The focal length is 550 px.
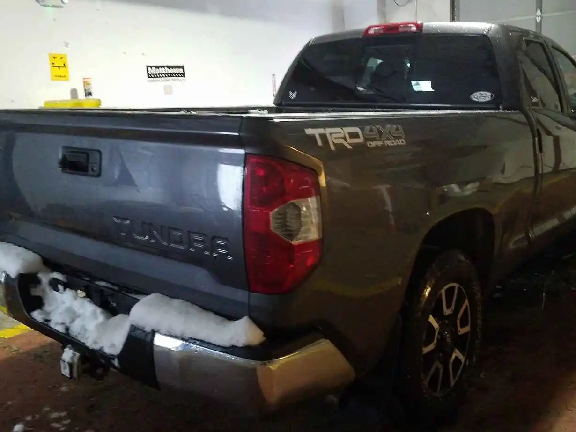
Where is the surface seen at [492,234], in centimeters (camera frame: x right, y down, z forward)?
(95, 8, 255)

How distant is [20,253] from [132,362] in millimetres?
832

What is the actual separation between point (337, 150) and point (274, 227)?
0.31 meters

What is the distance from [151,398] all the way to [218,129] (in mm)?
1661

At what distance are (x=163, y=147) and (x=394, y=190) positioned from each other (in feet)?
2.43

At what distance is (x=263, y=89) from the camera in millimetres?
8010

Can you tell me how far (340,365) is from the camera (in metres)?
1.66

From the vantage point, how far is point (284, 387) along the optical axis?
1.49m

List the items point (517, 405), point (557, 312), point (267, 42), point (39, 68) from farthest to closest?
point (267, 42)
point (39, 68)
point (557, 312)
point (517, 405)

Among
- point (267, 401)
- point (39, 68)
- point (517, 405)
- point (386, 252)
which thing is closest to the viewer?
point (267, 401)

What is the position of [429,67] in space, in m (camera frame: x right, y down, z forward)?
(0.79, -0.83, 3.06)

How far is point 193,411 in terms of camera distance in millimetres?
2547

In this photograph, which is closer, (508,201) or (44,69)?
(508,201)

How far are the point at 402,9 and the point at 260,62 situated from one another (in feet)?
9.64

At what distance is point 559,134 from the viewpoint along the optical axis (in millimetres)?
3228

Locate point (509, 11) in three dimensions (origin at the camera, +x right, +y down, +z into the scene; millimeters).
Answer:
(3317, -3061, 8243)

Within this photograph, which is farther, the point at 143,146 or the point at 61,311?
the point at 61,311

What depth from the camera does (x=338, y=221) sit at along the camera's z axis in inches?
62.5

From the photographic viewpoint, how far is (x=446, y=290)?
2237mm

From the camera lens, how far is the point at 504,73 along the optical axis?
2855 millimetres

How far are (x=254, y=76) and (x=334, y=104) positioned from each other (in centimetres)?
470

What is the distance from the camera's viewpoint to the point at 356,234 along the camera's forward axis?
1653mm

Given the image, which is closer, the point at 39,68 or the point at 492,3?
the point at 39,68
